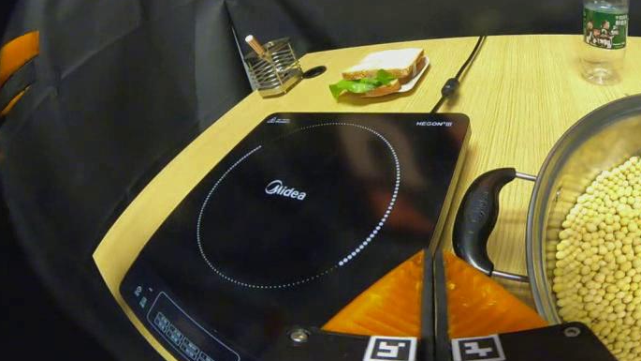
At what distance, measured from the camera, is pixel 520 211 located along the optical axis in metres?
0.201

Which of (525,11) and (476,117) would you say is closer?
(476,117)

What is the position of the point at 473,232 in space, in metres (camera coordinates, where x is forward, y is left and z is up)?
(0.141, -0.078, -0.034)

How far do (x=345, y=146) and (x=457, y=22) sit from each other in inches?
20.09

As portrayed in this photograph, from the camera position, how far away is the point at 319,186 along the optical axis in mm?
251

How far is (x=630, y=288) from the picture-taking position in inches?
3.82

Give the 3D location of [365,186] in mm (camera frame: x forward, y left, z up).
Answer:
(230, -34, -5)

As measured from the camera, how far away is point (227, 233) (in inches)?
10.06

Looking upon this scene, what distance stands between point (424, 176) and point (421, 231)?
0.172 ft

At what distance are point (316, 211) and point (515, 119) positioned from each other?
0.797ft

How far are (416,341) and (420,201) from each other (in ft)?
0.452

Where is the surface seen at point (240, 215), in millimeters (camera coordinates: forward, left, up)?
(267, 75, -37)

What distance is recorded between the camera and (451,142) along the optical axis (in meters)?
0.224

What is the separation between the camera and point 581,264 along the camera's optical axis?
0.423ft

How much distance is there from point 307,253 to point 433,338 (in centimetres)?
13.3

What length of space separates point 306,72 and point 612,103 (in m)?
0.588

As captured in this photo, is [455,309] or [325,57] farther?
[325,57]

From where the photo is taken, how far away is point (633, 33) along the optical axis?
0.280 metres

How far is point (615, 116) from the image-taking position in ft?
0.420

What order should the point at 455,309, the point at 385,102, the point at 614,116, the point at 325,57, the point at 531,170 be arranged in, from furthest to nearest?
the point at 325,57 → the point at 385,102 → the point at 531,170 → the point at 614,116 → the point at 455,309

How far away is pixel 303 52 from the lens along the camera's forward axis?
87.5cm

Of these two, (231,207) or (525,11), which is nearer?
(231,207)

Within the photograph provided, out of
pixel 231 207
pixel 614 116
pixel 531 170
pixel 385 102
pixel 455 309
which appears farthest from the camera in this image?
pixel 385 102
